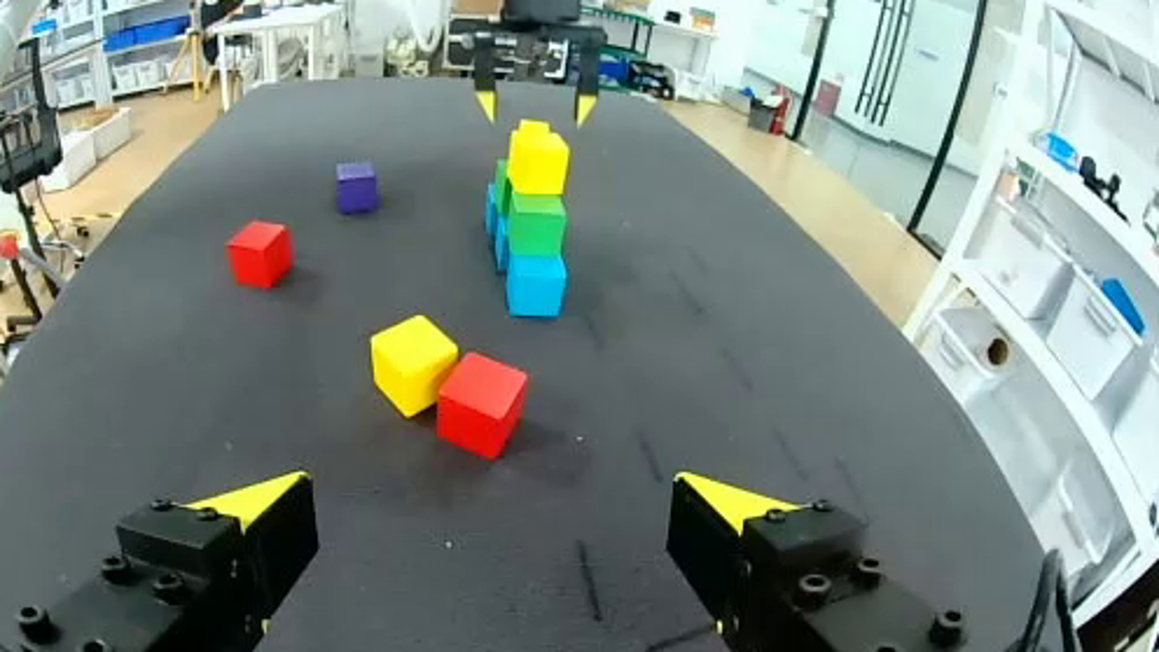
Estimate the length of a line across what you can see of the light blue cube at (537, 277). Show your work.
True size ~ 3.6 cm
Edge pixels: (537, 255), (537, 316)
Apparent size = 316 - 255 = 61 px
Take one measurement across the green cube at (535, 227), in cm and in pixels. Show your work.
True size ~ 3.3 cm
Edge pixels: (533, 252), (538, 196)
Apparent size = sqrt((538 - 533)**2 + (252 - 196)**2) = 56 px
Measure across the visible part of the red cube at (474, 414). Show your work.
True size ~ 4.2 cm
Edge pixels: (461, 447), (497, 361)
Apparent size = sqrt((497 - 461)**2 + (447 - 361)**2) = 93 px
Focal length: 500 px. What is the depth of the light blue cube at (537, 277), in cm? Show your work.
Depth = focal length * true size / apparent size = 500 * 3.6 / 61 = 29.5 cm
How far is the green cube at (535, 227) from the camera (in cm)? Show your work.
Depth = focal length * true size / apparent size = 500 * 3.3 / 56 = 29.5 cm
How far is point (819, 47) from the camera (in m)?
3.392
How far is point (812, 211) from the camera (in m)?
2.527
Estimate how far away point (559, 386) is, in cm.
25.4
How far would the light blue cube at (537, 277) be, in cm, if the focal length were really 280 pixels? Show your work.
Depth = focal length * true size / apparent size = 280 * 3.6 / 61 = 16.5 cm
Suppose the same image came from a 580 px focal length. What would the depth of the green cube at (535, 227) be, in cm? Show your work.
Depth = focal length * true size / apparent size = 580 * 3.3 / 56 = 34.2 cm
